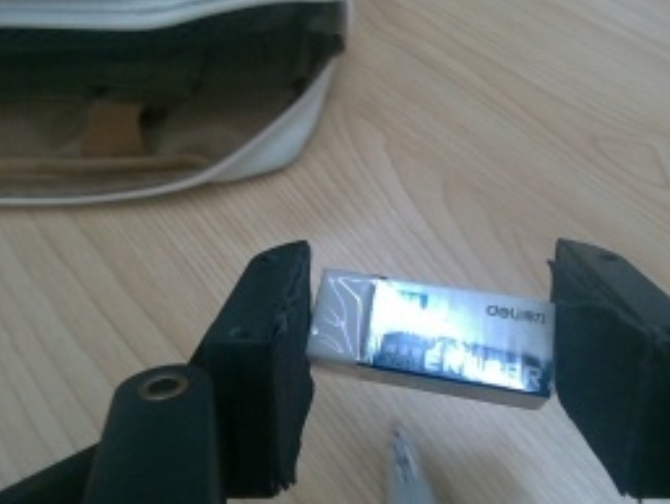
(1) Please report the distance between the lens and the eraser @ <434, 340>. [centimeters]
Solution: 8.2 centimeters
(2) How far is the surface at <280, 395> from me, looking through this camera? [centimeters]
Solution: 7.3 centimeters
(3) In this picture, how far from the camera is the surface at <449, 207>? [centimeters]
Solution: 18.8 centimeters
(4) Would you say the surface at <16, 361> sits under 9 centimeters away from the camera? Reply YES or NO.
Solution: NO
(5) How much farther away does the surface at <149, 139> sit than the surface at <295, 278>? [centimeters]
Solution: 12.2 centimeters
